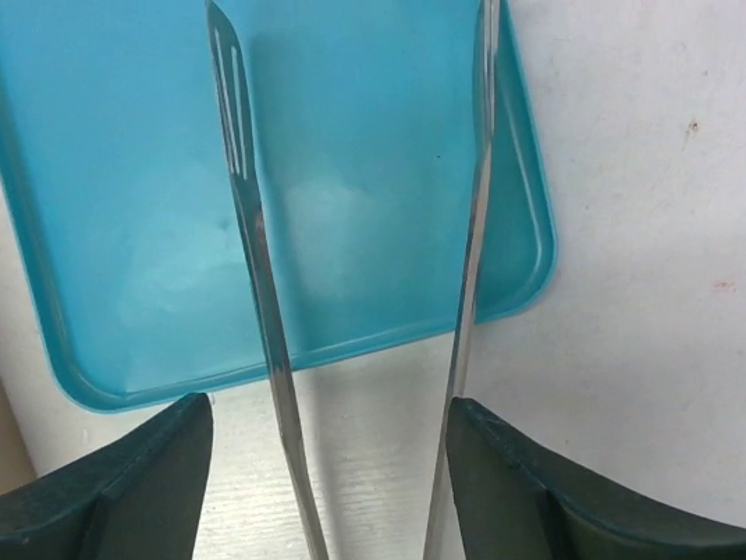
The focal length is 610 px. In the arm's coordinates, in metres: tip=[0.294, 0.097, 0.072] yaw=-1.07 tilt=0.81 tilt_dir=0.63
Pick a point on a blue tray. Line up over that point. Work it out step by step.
Blue tray: at (91, 70)
Where the gripper would land: (357, 371)
Error right in the picture: about -0.099 m
Error up in the picture: about 0.110 m
Picture right, in the arm's axes = (cos(yaw), sin(yaw)) = (cos(-1.07), sin(-1.07)) = (0.480, -0.877)
Picture up, in the arm's axes = (-sin(yaw), cos(yaw)) = (0.877, 0.480)
Move = error right * picture right + error up * picture up = -0.099 * (0.480, -0.877) + 0.110 * (0.877, 0.480) = (0.049, 0.140) m
Goal = tip + move = (0.294, 0.097) + (0.049, 0.140) = (0.343, 0.237) m
Length of the move = sqrt(0.049^2 + 0.140^2) = 0.148 m
Lined up before moving (within 0.02 m)? 0.148 >= 0.02, so no
